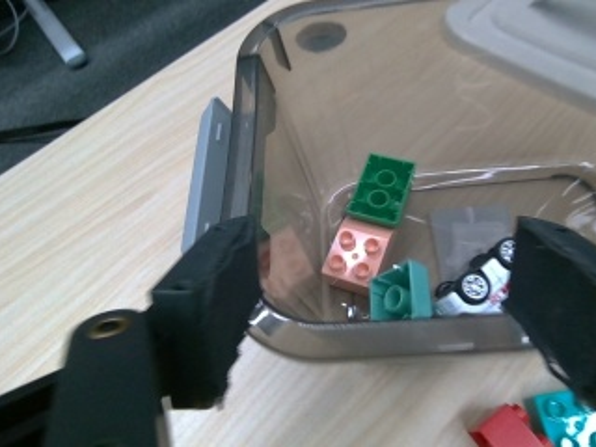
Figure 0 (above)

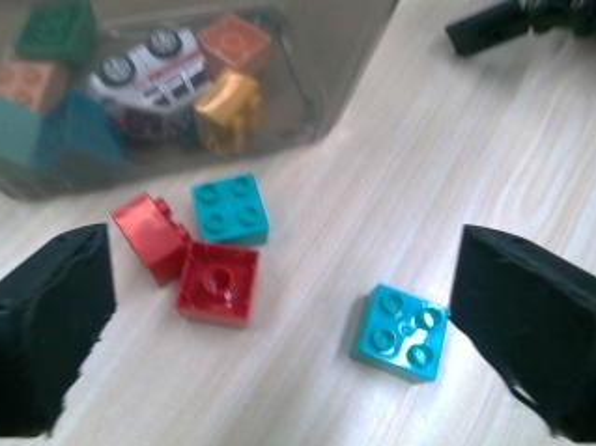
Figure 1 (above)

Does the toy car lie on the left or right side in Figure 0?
Right
